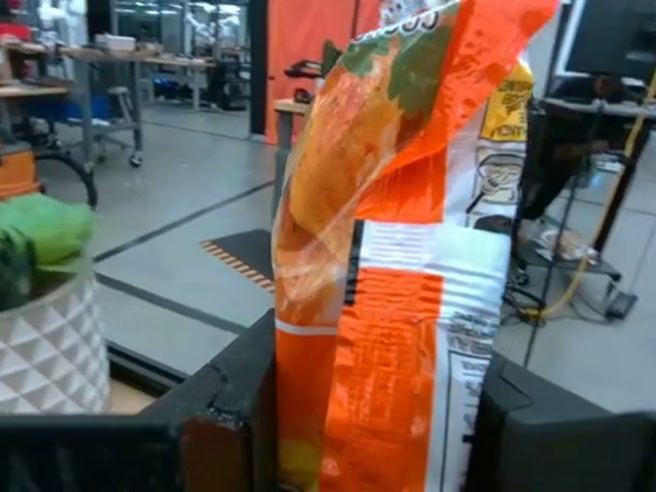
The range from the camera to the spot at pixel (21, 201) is 0.28 meters.
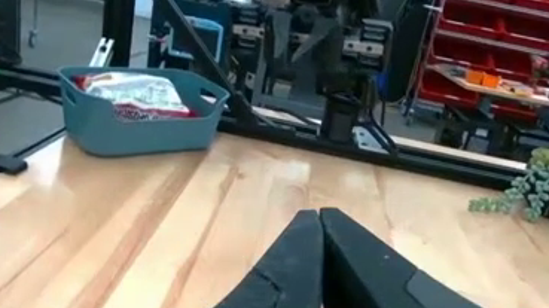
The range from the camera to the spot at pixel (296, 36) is 0.52 meters.
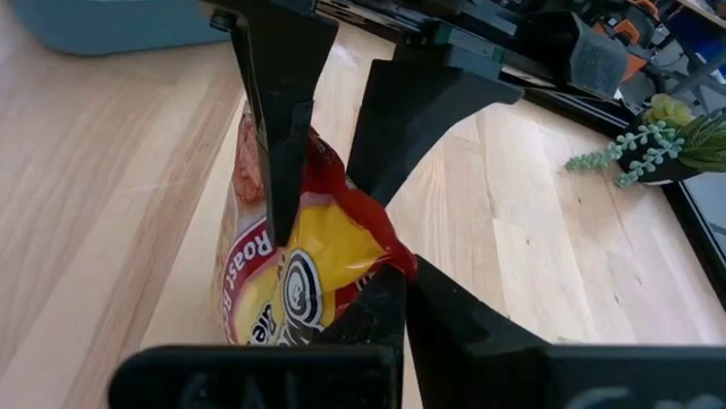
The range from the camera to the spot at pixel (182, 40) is 0.28 meters.
